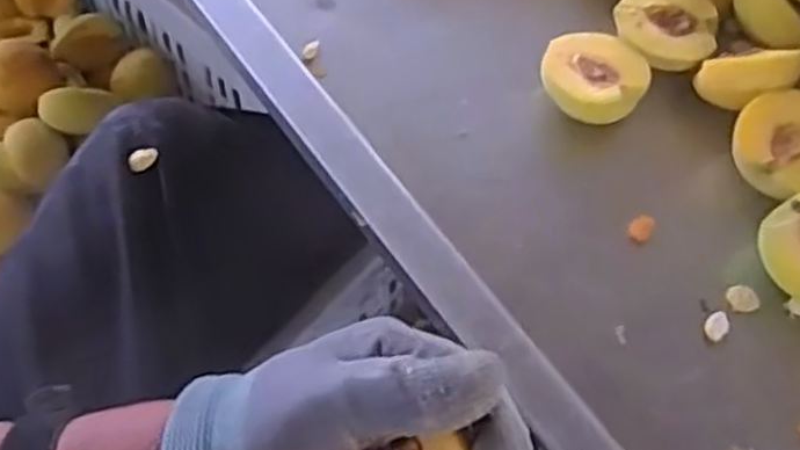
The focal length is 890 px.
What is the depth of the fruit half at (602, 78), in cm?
52.6
